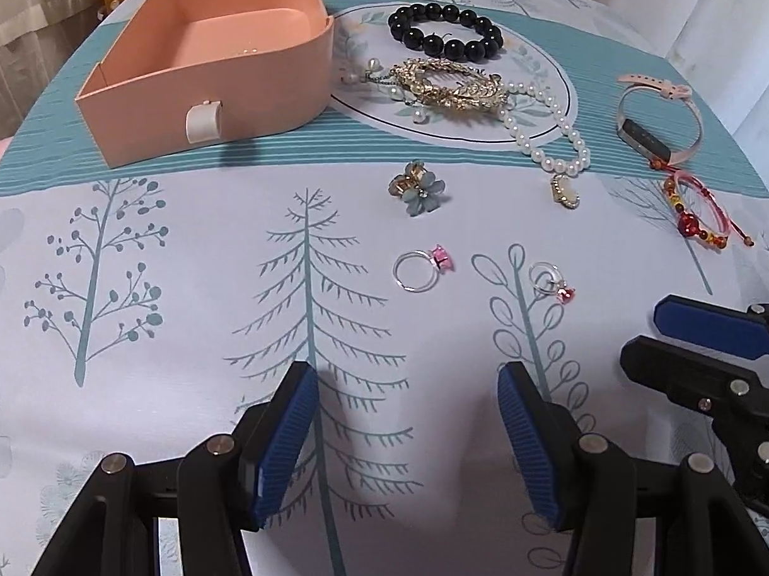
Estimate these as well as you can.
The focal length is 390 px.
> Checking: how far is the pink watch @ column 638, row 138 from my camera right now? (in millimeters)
230
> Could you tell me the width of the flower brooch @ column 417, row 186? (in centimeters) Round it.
2
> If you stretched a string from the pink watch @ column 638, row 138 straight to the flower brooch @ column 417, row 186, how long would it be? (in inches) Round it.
7
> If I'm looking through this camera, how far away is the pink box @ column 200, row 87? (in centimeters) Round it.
15
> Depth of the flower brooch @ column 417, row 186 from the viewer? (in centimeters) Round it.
16
